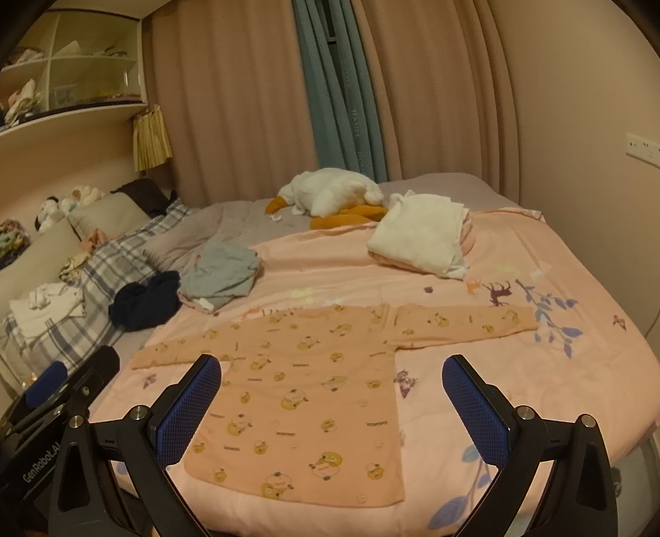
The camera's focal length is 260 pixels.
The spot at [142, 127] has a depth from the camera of 1224 mm.
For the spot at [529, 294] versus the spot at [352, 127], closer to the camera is the spot at [529, 294].
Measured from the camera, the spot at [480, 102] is 1161 mm away.
